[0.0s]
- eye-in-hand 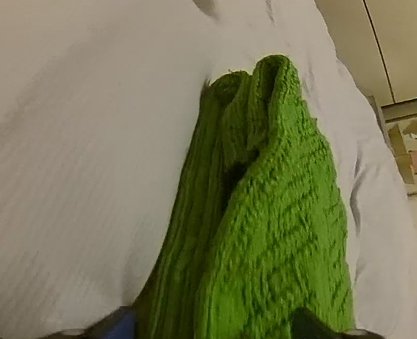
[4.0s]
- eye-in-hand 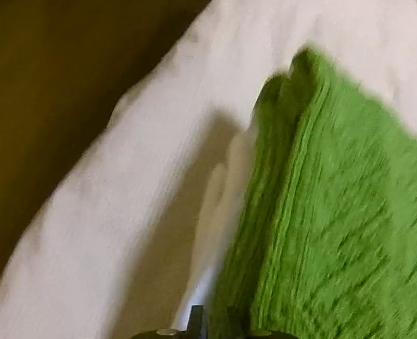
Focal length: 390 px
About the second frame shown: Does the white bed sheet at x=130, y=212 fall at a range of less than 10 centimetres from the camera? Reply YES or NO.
NO
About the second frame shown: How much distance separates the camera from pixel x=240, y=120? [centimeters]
34.7 centimetres
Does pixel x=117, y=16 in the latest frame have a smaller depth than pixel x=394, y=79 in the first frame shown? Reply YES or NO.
YES
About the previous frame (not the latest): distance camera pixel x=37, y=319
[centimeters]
9.5 centimetres
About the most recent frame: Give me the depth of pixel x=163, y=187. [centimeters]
27.9 centimetres
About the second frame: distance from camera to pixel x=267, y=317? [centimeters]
14.1 centimetres
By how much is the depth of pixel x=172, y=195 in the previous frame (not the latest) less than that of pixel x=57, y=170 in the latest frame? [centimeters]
73.9 centimetres
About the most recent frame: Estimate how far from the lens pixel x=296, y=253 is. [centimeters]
16.3 centimetres
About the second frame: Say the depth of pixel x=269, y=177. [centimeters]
19.0 centimetres
